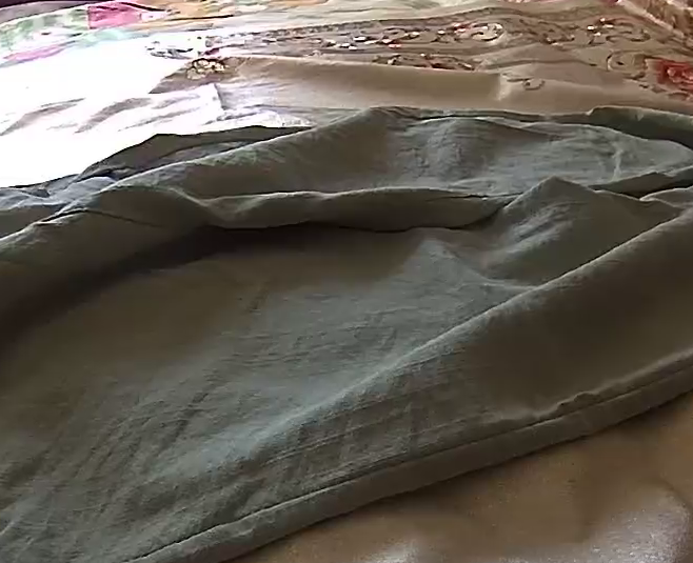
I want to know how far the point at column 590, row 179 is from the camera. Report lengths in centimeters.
Close to 45.3 centimeters.
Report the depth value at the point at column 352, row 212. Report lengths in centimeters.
Depth: 36.1 centimeters.
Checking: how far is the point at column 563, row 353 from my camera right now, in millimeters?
Estimated at 264 millimeters.
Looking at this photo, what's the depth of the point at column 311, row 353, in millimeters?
281 millimeters from the camera.
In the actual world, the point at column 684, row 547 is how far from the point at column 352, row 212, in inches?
I get 8.3 inches.
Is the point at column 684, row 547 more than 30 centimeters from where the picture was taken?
no
